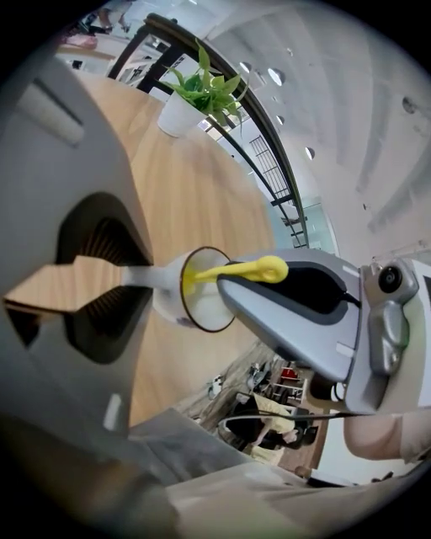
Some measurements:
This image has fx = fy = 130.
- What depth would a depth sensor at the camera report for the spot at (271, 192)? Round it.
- about 1.07 m
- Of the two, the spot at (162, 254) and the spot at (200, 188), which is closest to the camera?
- the spot at (162, 254)
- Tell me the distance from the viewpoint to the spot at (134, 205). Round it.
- about 0.06 m
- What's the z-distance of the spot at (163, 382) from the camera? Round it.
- about 0.14 m
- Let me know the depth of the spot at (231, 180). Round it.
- about 0.43 m
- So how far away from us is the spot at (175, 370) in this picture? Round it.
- about 0.16 m
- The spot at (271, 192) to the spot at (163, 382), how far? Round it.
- about 1.48 m
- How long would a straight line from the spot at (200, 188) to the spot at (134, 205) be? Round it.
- about 0.27 m
